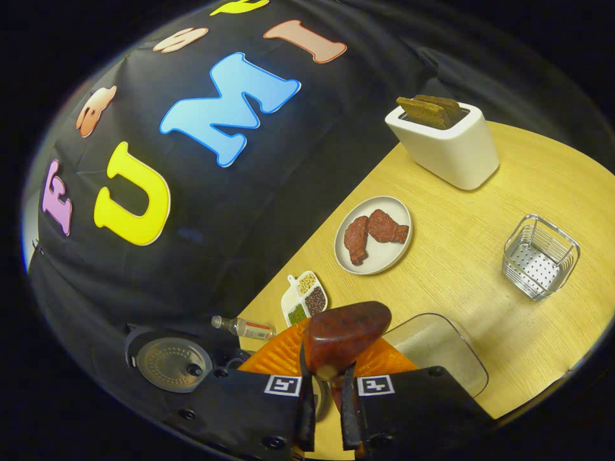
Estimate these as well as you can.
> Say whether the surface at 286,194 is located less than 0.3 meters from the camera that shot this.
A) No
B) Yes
A) No
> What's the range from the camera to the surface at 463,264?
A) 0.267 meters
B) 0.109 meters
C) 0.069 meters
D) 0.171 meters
A) 0.267 meters
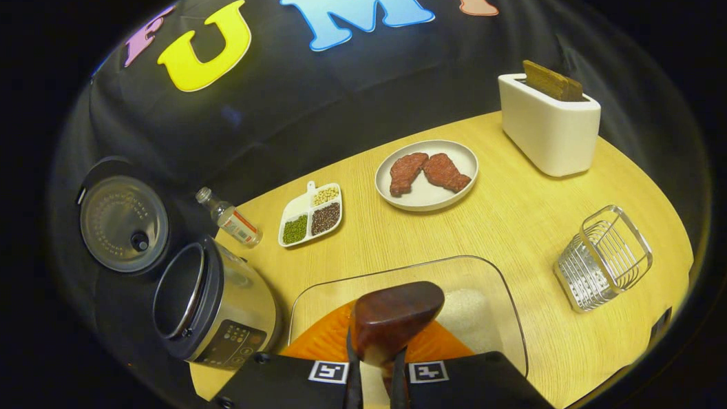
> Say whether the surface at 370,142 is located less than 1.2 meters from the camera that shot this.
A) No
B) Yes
B) Yes
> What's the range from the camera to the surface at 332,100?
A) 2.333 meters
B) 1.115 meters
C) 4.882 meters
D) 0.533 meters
D) 0.533 meters
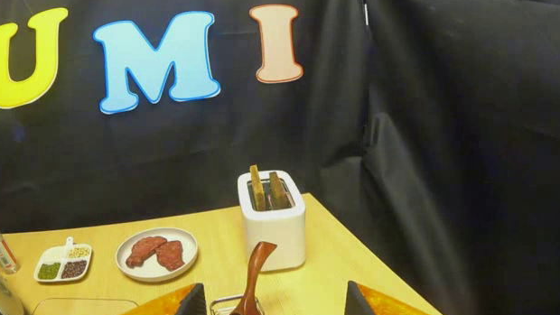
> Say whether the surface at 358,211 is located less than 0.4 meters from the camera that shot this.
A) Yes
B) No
B) No
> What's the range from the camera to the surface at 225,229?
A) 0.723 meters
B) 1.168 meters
A) 0.723 meters
